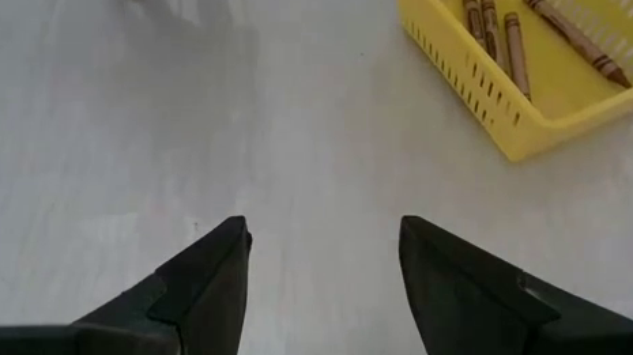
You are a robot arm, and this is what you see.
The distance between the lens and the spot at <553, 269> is 22.0 centimeters.
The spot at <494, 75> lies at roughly 21.4 centimeters from the camera.
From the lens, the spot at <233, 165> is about 25.5 centimeters away.
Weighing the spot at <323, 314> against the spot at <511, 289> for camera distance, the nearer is the spot at <511, 289>.
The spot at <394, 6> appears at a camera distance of 31.9 centimeters.
